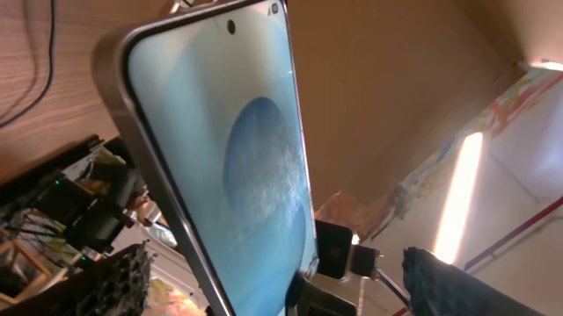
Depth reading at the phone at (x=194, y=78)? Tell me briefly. The camera is 7.5 centimeters from the phone at (x=194, y=78).
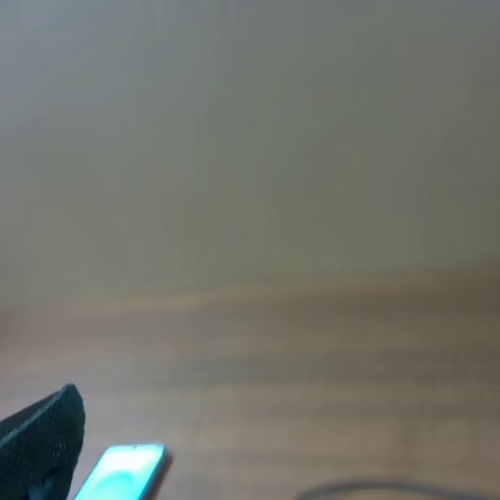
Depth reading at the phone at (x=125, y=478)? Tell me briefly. The camera is 40.1 centimeters from the phone at (x=125, y=478).
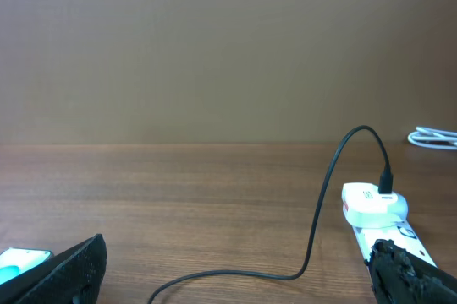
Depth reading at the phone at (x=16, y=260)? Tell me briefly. The camera is 33.3 centimeters from the phone at (x=16, y=260).
